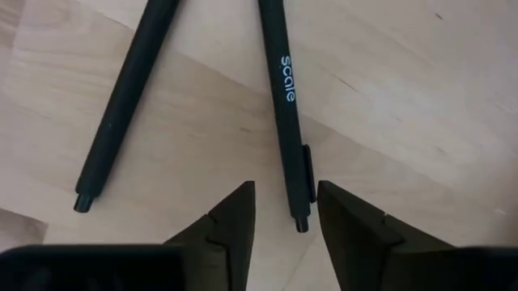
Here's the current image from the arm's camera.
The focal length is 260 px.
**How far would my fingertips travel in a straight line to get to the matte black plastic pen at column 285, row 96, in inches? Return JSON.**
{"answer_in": 1.6}

